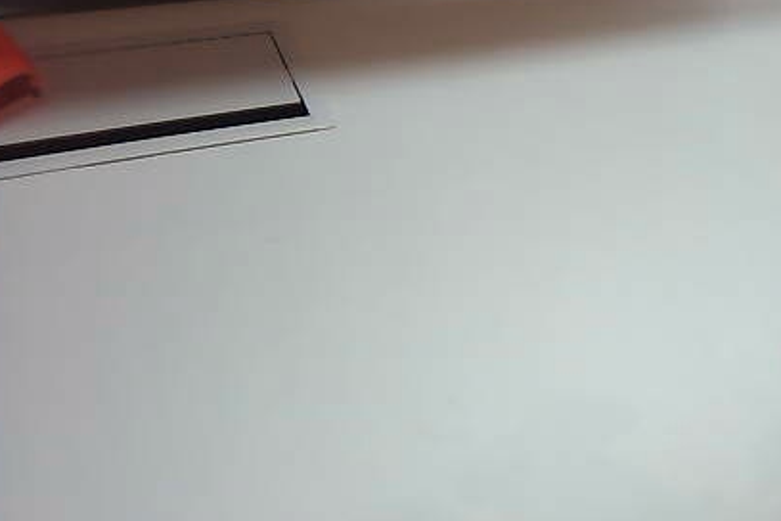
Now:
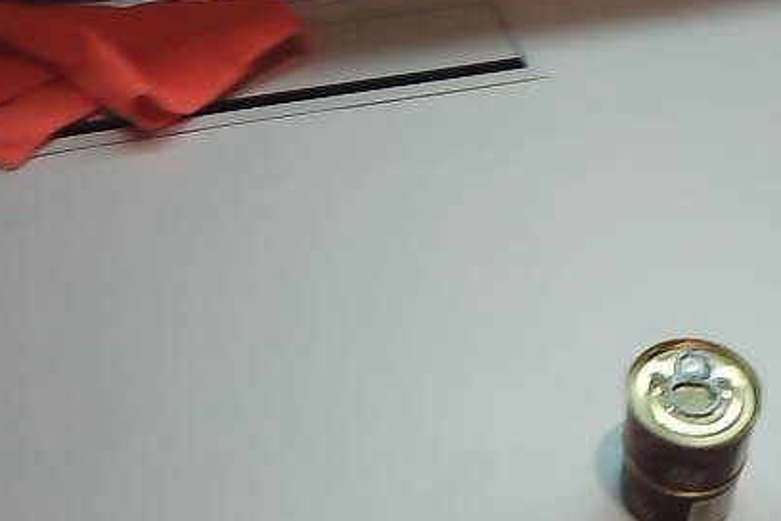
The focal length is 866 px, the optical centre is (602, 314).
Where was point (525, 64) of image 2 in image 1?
[307, 111]
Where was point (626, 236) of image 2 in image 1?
[426, 325]
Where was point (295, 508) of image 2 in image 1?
out of view
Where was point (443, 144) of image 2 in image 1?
[209, 213]
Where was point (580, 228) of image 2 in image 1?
[374, 317]
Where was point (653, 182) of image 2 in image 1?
[455, 259]
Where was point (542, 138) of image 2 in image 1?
[329, 205]
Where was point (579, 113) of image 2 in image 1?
[371, 174]
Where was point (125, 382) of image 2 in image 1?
out of view
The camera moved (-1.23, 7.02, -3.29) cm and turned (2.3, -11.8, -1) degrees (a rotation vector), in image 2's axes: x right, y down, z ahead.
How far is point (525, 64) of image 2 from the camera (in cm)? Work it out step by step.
Same point in image 1: (307, 111)
Lens distortion: small
Without the rotation = (307, 111) rotated by (-2.3, 11.8, 1) degrees = (500, 153)
Disparity in y = 153 − 64 = 89 px
Pixels from centre = 153 − 314 = -161 px
Depth = (focal length × move down − pixels from centre × move ahead) / disparity = (866 × 7.02 − (-161) × (-3.29)) / 89 = (6079.32 − 529.69) / 89 = 5549.63 / 89 = 62.4 cm
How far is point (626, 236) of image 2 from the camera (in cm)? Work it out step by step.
Same point in image 1: (426, 325)
Lens distortion: small
Without the rotation = (426, 325) rotated by (-2.3, 11.8, 1) degrees = (606, 358)
Disparity in y = 358 − 236 = 122 px
Pixels from centre = 358 − 314 = 44 px
Depth = (focal length × move down − pixels from centre × move ahead) / disparity = (866 × 7.02 − 44 × (-3.29)) / 122 = (6079.32 − (-144.76)) / 122 = 6224.08 / 122 = 51.0 cm
